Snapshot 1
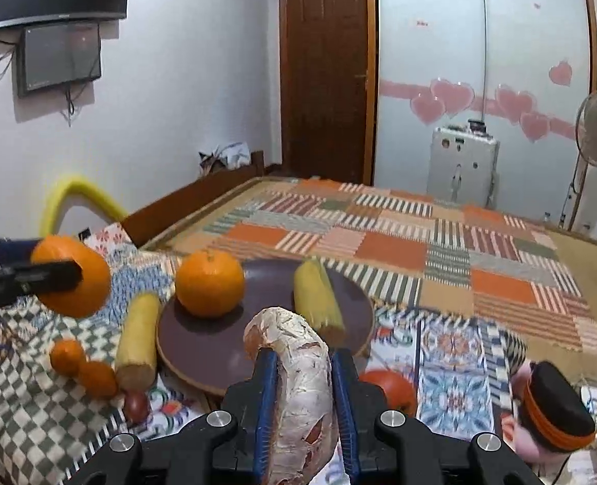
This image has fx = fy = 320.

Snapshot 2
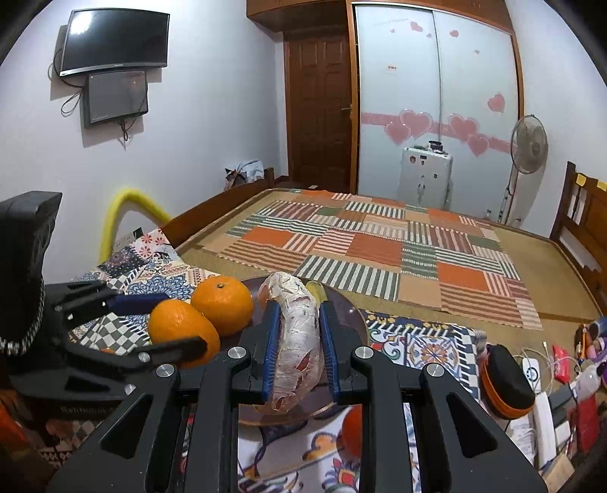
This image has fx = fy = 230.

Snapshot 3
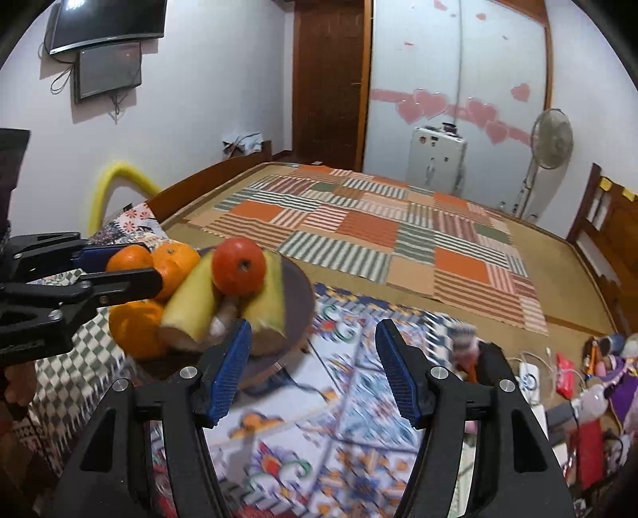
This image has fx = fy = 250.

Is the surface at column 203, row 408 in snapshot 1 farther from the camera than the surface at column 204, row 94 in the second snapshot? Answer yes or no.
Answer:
No
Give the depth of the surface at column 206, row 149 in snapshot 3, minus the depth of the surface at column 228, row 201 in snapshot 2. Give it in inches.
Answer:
21.0
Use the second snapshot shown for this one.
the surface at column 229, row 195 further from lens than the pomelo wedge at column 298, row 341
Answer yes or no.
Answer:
Yes
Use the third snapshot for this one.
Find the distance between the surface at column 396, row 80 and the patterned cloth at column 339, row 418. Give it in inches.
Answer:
81.3
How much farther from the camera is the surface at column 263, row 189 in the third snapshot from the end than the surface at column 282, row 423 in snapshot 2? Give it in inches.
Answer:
45.9
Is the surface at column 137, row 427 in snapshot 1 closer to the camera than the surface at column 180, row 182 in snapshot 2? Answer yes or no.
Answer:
Yes
